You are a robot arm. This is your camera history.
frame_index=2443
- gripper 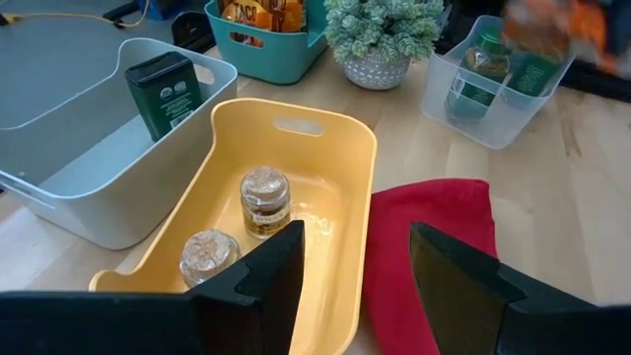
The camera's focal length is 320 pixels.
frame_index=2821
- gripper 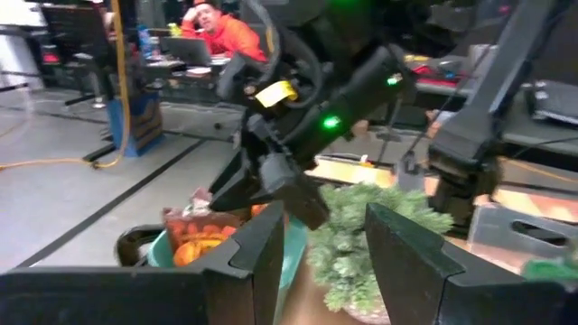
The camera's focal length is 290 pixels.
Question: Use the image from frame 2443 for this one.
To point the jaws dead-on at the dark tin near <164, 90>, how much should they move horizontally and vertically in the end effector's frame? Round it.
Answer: 16 cm left and 3 cm up.

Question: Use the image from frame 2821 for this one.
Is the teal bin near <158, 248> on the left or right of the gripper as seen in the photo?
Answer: Left, that's it.

